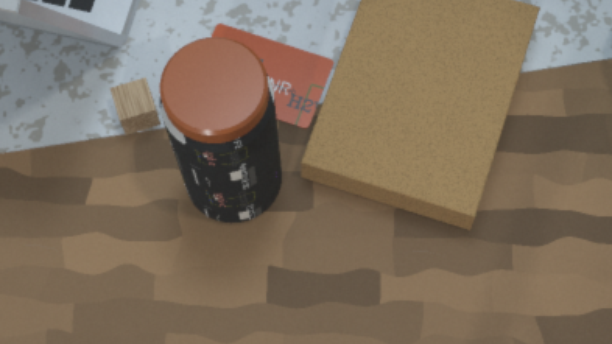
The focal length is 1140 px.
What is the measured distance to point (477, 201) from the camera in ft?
2.33

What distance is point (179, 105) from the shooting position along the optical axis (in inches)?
24.01

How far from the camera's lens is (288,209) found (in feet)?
2.44

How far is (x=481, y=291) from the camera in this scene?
72.0cm

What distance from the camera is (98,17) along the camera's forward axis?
78.0 cm

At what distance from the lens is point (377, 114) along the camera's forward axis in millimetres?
733

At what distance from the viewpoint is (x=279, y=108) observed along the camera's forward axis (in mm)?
766

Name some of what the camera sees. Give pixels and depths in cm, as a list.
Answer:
- jar (223, 128): 60.5 cm

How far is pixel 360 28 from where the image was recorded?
29.76 inches
